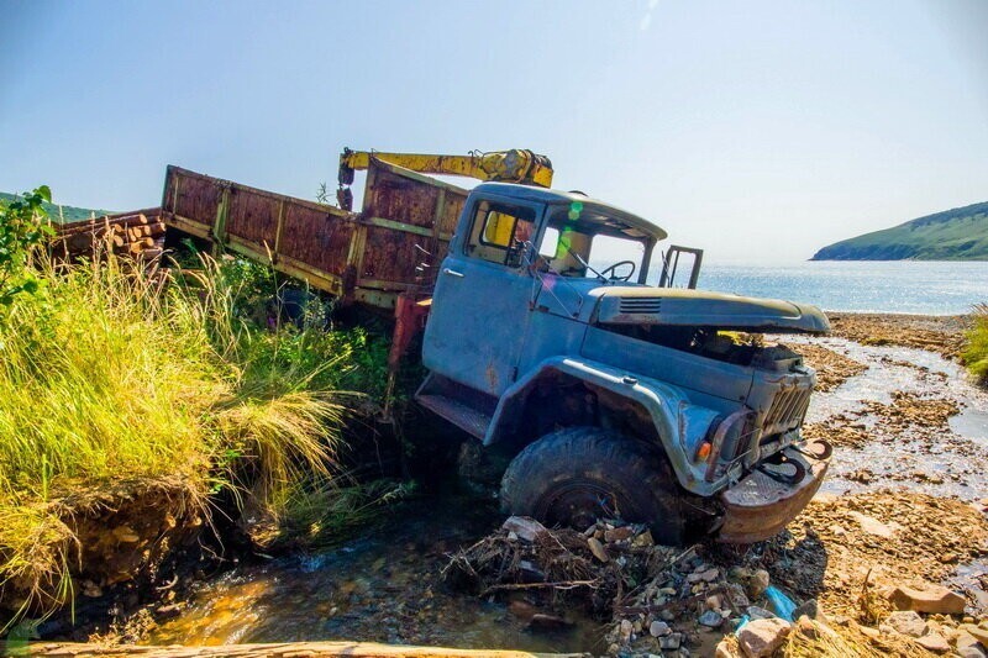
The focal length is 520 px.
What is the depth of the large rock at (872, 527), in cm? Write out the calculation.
Endpoints: (848, 514), (893, 537)
Real size ≈ 39.9 cm
Size in pixels = √((893 − 848)² + (537 − 514)²) = 51 px
Depth = focal length × real size / size in pixels = 520 × 39.9 / 51 = 406.8 cm
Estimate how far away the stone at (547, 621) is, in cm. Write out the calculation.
Endpoints: (529, 621), (572, 624)
Real size ≈ 22.3 cm
Size in pixels = √((572 − 529)² + (624 − 621)²) = 43 px
Depth = focal length × real size / size in pixels = 520 × 22.3 / 43 = 269.7 cm
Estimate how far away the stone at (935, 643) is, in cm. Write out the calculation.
Endpoints: (915, 638), (949, 650)
Real size ≈ 16.8 cm
Size in pixels = √((949 − 915)² + (650 − 638)²) = 36 px
Depth = focal length × real size / size in pixels = 520 × 16.8 / 36 = 242.7 cm
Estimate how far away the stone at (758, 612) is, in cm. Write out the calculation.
Endpoints: (746, 612), (772, 612)
Real size ≈ 12.2 cm
Size in pixels = 772 − 746 = 26 px
Depth = focal length × real size / size in pixels = 520 × 12.2 / 26 = 244.0 cm
